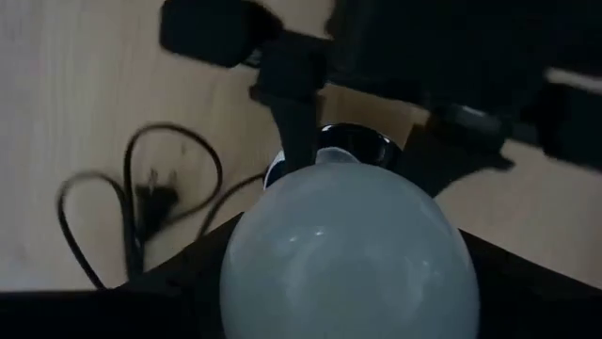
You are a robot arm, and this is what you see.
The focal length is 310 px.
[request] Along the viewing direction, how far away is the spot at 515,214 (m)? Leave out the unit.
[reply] 0.193
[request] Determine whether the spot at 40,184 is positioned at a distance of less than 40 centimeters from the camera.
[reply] yes
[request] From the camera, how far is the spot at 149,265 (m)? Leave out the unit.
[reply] 0.214
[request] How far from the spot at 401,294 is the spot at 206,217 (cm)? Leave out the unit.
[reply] 17.1
